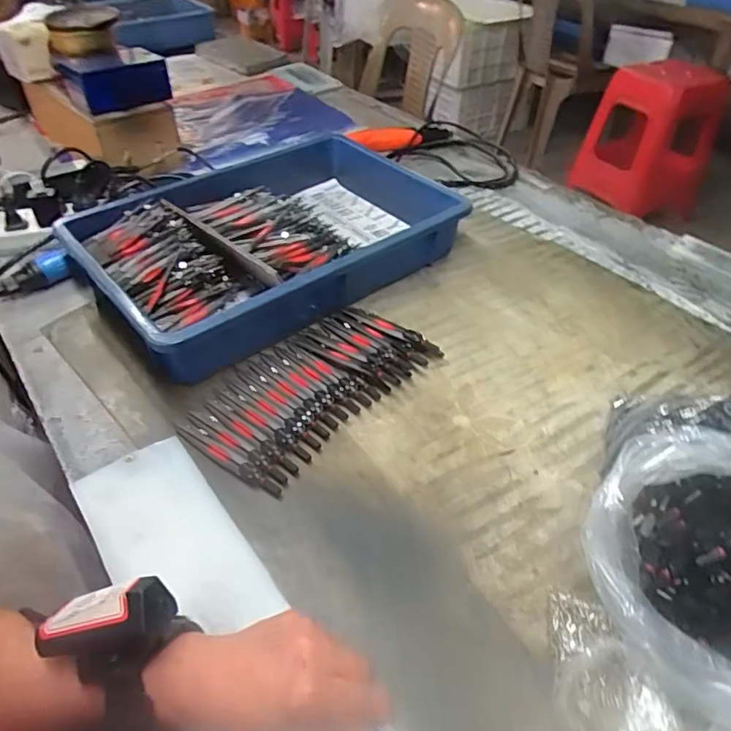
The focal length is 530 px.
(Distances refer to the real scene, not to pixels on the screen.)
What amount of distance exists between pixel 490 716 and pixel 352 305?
0.427 m

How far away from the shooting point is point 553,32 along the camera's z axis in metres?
1.970

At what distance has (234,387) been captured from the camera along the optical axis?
1.763 ft

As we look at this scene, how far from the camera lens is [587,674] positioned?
1.155 feet

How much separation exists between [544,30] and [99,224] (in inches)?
76.33

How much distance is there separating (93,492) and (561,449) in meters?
0.414

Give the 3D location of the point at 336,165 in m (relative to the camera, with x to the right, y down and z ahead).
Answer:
(-0.043, -0.297, 0.795)

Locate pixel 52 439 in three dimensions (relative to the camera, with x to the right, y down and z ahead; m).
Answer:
(-0.292, 0.069, 0.499)

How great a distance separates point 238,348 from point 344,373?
0.123m

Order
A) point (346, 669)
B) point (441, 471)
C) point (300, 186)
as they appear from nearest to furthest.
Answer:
point (346, 669), point (441, 471), point (300, 186)

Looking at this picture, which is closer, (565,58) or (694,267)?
(694,267)

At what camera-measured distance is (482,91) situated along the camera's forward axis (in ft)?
7.221

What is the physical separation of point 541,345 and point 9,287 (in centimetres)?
61.8

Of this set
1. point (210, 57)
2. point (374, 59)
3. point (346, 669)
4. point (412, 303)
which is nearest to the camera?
point (346, 669)

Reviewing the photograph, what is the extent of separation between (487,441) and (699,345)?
0.957 ft

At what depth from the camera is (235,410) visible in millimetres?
512

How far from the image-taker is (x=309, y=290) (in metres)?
0.570

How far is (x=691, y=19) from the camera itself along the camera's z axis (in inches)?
72.38

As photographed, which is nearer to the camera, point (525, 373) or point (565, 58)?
point (525, 373)

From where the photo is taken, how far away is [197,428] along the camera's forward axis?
19.55 inches

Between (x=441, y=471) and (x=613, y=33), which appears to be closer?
(x=441, y=471)

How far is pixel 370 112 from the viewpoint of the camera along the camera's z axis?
1072 mm

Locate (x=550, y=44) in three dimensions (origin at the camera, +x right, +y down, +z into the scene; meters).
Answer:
(0.686, -1.191, 1.987)
